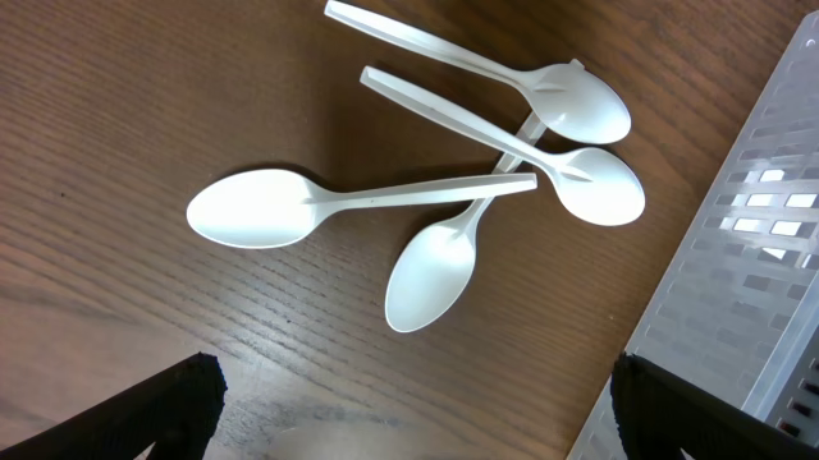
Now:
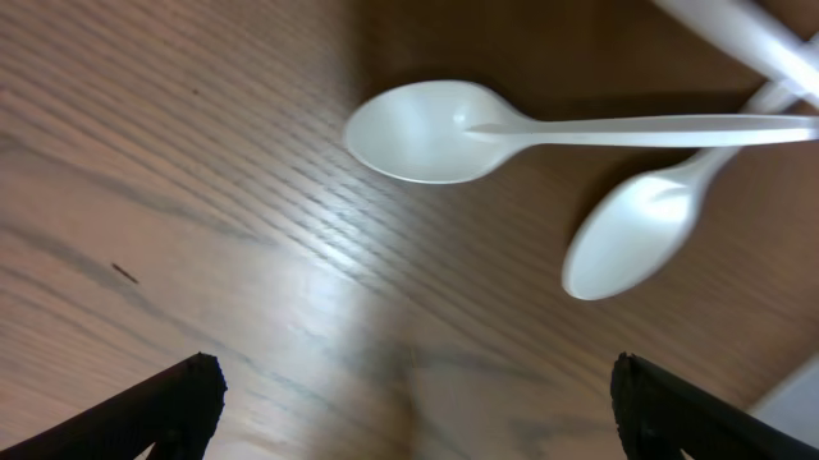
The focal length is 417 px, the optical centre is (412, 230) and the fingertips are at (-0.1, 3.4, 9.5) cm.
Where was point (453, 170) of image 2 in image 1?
[279, 236]
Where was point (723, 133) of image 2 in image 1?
[474, 189]
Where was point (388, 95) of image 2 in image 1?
[219, 183]
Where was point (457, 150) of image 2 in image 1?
[280, 220]
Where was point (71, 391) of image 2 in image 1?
out of view
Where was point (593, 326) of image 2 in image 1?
[428, 362]
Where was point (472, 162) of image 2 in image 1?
[295, 229]
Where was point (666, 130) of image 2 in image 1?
[432, 191]
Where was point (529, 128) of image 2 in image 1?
[333, 199]
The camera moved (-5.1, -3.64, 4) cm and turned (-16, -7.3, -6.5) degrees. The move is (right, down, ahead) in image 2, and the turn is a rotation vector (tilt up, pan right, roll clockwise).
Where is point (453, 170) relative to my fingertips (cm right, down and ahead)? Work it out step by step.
In image 1: (279, 236)
Lens distortion: small
Without the rotation = (279, 236) rotated by (16, 7.3, 6.5) degrees = (339, 106)
Shift in x = 339 - 453 = -114 px
Pixels from centre = 339 - 412 = -73 px
Depth = (focal length × move right - pixels from centre × move ahead) / shift = (417 × (-5.1) - (-73) × 4) / (-114) = (-2126.7 - (-292)) / (-114) = -1834.7 / (-114) = 16.1 cm
Right of the camera = (x - centre x) × depth / focal length = (453 - 412) × 16.1 / 417 = 1.6 cm
Down from the camera = (y - centre y) × depth / focal length = (170 - 230) × 16.1 / 417 = -2.3 cm
From the fingertips = (right, down, depth) - fingertips = (1.6, -2.3, 16.1) - (-0.1, 3.4, 9.5) = (1.7, -5.7, 6.6) cm
Between the fingers? no
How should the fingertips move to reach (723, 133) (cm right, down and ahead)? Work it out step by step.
In image 1: (474, 189)
Lens distortion: small
Without the rotation = (474, 189) rotated by (16, 7.3, 6.5) degrees = (548, 73)
Shift in x = 548 - 723 = -175 px
Pixels from centre = 548 - 412 = 136 px
Depth = (focal length × move right - pixels from centre × move ahead) / shift = (417 × (-5.1) - 136 × 4) / (-175) = (-2126.7 - 544) / (-175) = -2670.7 / (-175) = 15.3 cm
Right of the camera ≈ 11.6 cm
Down from the camera ≈ -3.6 cm
From the fingertips = (right, down, depth) - fingertips = (11.6, -3.6, 15.3) - (-0.1, 3.4, 9.5) = (11.7, -7.0, 5.8) cm
Between the fingers? no
